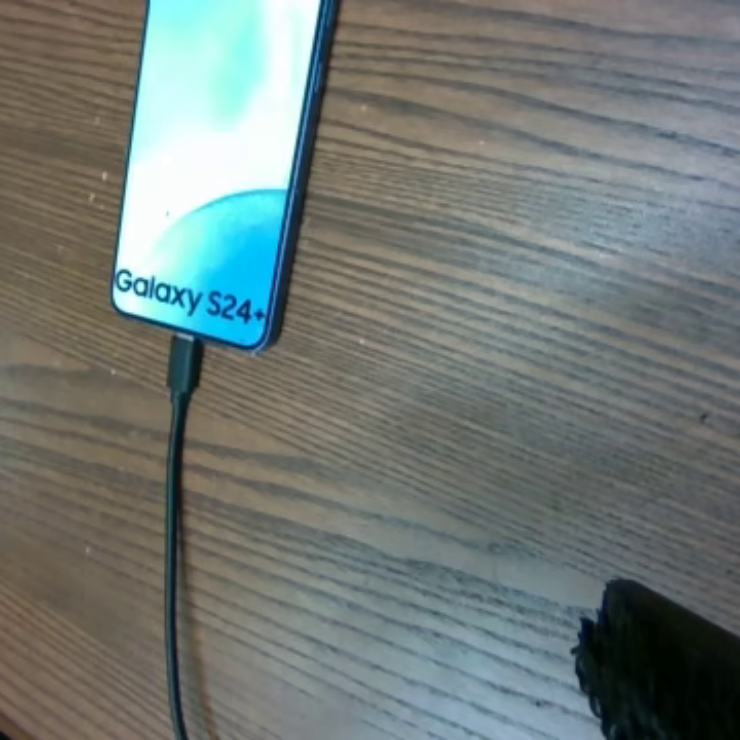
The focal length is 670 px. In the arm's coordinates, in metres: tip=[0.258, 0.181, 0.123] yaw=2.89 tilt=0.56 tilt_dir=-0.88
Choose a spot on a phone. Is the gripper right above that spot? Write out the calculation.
Phone: pixel (233, 54)
Spot straight below the gripper: (469, 436)
Offset right in the image ≈ -0.082 m
Offset up in the image ≈ 0.128 m
Image right, in the arm's axes = (cos(yaw), sin(yaw)) = (cos(2.89), sin(2.89)) = (-0.969, 0.249)
Image up, in the arm's axes = (-sin(yaw), cos(yaw)) = (-0.249, -0.969)
Move = offset right × image right + offset up × image up = -0.082 × (-0.969, 0.249) + 0.128 × (-0.249, -0.969) = (0.048, -0.144) m
New position = tip + move = (0.258, 0.181) + (0.048, -0.144) = (0.306, 0.037) m
Distance to move = √(0.048² + (-0.144)²) = 0.152 m
Lined up (within 0.02 m)? 0.152 ≥ 0.02, so no
